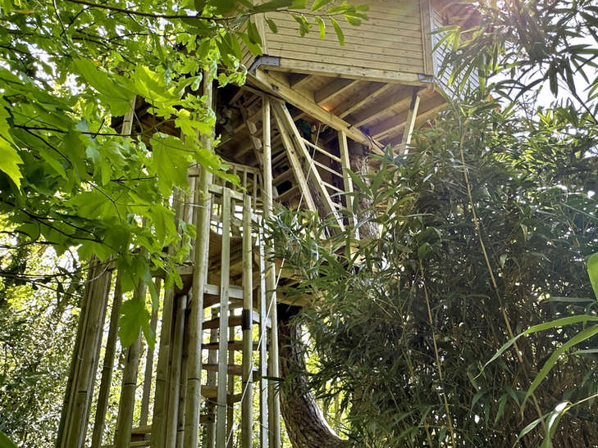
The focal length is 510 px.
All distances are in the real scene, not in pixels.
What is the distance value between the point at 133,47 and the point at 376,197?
0.81 meters

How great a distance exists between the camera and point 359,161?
225 inches

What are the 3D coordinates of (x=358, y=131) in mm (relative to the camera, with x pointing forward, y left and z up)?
(5593, -662, 1034)

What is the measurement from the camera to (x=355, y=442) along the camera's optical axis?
5.25ft

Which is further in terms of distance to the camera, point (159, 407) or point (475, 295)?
point (159, 407)

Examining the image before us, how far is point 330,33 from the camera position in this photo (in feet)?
15.9

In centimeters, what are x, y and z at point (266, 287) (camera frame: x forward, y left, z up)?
(350, 22, -43)

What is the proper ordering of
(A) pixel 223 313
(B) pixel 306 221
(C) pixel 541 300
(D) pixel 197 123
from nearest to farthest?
(D) pixel 197 123
(C) pixel 541 300
(B) pixel 306 221
(A) pixel 223 313

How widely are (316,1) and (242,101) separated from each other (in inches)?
204

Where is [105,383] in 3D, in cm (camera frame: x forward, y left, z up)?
(317, 115, -96)

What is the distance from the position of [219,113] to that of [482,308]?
5.11m

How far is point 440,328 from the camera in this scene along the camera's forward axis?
4.32 feet

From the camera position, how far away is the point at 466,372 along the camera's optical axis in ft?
3.90

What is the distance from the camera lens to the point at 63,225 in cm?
112

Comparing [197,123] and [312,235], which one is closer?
[197,123]

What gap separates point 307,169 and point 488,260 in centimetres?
417

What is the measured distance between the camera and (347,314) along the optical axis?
4.89 feet

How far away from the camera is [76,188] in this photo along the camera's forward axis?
1.08 meters

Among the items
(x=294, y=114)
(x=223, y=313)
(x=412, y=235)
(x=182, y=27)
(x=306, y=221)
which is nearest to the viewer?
(x=412, y=235)

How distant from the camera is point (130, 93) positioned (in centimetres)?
80

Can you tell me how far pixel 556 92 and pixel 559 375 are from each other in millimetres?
656

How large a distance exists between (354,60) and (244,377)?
3.16 meters

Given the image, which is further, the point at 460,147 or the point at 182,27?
the point at 182,27
